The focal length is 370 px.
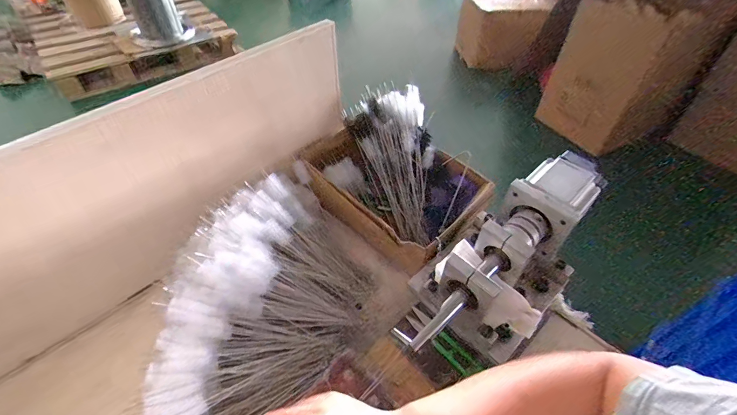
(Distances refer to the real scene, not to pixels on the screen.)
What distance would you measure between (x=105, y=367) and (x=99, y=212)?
0.752ft

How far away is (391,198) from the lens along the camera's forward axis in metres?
0.624

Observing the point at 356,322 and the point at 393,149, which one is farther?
the point at 393,149

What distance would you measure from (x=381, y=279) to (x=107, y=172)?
400 mm

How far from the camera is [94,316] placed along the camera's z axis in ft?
1.775

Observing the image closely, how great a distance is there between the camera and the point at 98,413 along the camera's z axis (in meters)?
0.514

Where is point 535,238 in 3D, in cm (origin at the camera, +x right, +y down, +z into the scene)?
(20.3, 3.7, 44.8)

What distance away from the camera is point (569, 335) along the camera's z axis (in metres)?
0.524

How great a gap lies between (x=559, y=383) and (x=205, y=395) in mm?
343

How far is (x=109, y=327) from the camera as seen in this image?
0.546m

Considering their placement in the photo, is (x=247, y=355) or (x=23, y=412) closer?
(x=247, y=355)

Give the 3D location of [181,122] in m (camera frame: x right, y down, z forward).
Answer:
(-0.240, -0.108, 0.474)

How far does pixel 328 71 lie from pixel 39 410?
2.050ft

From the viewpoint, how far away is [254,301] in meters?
0.446

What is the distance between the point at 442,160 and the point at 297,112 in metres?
0.260

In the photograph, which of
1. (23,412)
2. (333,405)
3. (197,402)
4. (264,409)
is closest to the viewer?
(333,405)

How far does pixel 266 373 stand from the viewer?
0.443 metres

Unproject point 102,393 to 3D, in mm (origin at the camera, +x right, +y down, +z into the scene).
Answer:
(-376, 262, 522)

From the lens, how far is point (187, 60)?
8.249ft

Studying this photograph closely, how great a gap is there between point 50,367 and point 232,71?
47.3cm

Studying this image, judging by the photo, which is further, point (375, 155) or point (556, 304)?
point (375, 155)

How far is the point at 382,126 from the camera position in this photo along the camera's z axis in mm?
643

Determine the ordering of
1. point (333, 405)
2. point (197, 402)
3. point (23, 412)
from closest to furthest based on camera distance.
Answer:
point (333, 405) < point (197, 402) < point (23, 412)
